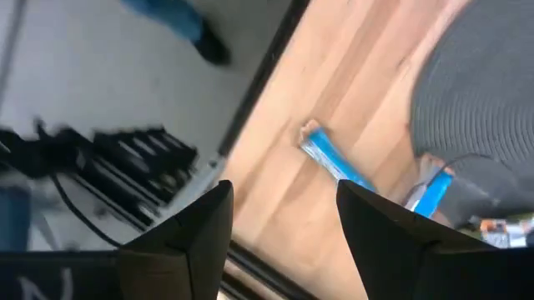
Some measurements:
How far apart are the fingertips and the loose blue bar at [334, 162]? (Unit: cm)
24.7

